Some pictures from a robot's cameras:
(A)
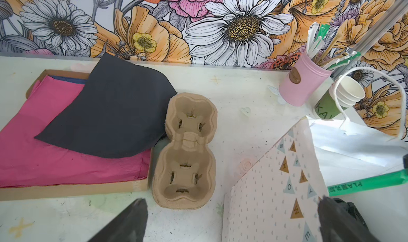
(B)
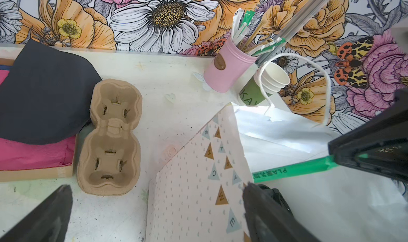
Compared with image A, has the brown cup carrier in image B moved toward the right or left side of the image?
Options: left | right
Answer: left
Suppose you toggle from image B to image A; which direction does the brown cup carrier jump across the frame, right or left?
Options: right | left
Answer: right
